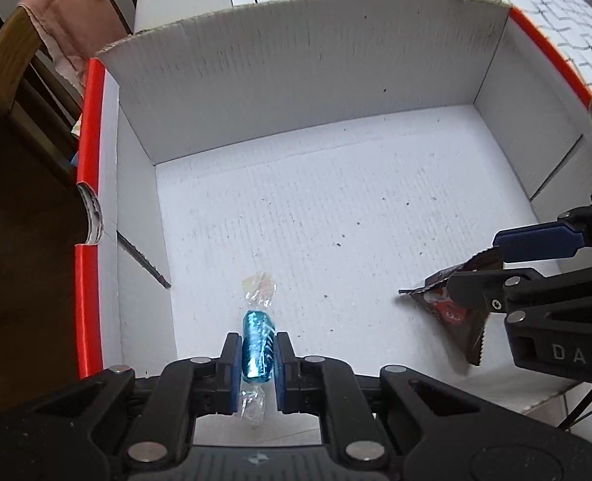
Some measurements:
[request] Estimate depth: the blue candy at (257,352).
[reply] approximately 13.3 centimetres
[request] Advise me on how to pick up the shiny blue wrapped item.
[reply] Grip it gently around its middle so that it isn't crushed and the wrapper doesn't tear.
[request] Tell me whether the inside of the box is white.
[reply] Yes, it is white.
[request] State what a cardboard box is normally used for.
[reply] It is normally used for storing or carrying things.
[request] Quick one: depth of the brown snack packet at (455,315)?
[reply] approximately 18.8 centimetres
